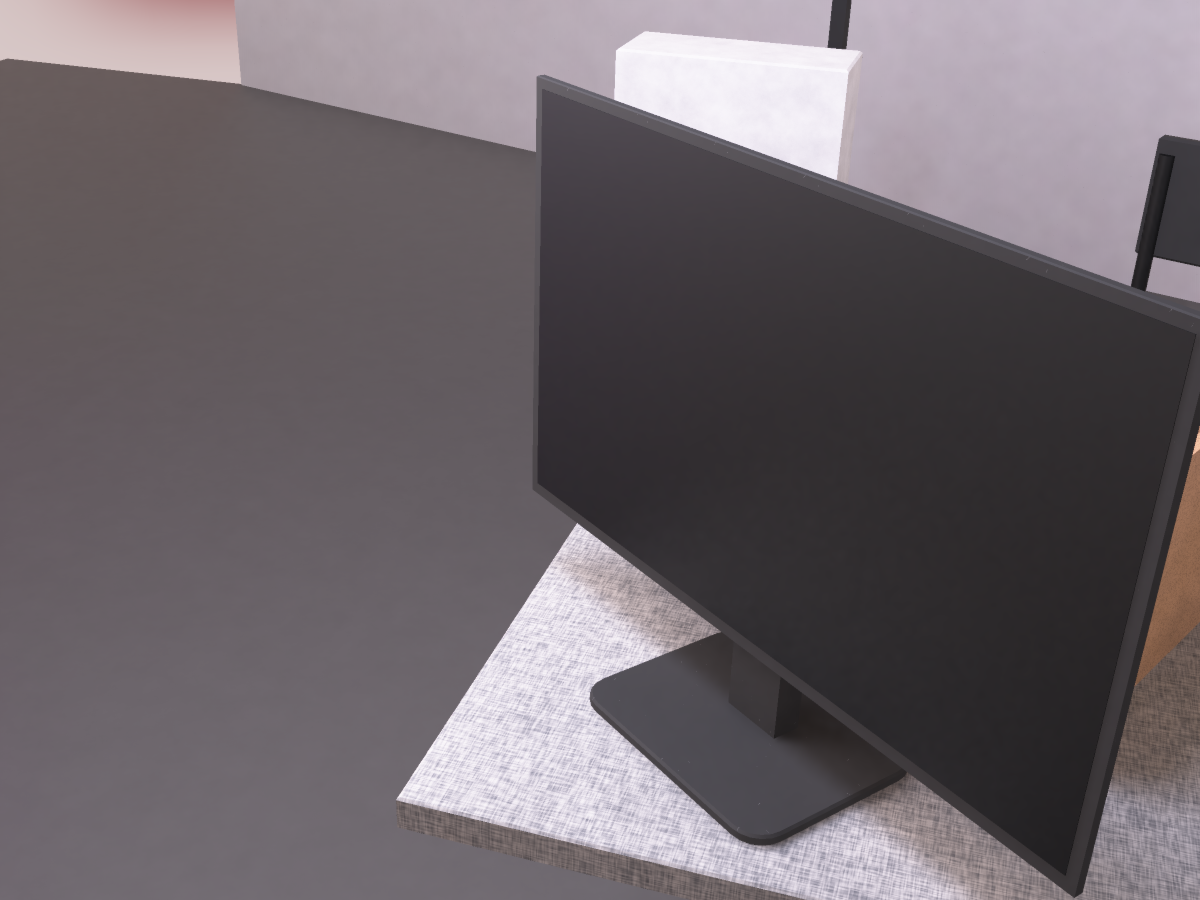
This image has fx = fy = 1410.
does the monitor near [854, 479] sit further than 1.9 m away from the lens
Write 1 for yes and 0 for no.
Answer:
0
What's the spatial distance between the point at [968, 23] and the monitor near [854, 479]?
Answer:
I'd say 3.73 m.
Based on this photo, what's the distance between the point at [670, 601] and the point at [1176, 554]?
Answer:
Approximately 0.43 m.
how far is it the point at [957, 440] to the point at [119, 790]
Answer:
Estimated: 1.70 m.
